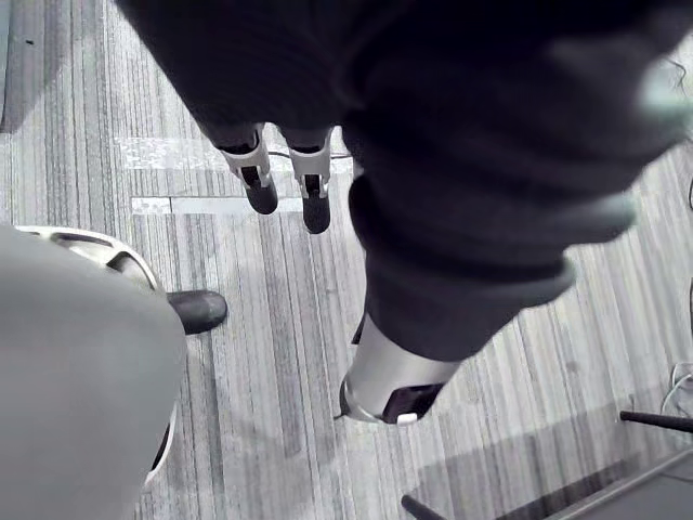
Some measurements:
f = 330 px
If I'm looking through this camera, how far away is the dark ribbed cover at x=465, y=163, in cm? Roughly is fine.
Approximately 5 centimetres
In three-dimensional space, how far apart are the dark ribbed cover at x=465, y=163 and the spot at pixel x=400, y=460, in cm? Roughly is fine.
Approximately 71 centimetres
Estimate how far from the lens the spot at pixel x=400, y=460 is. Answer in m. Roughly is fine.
Approximately 0.64 metres
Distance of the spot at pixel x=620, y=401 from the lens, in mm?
Approximately 886 millimetres
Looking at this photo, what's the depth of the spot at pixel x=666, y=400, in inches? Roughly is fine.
Approximately 37 inches
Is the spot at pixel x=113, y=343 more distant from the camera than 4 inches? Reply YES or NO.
YES
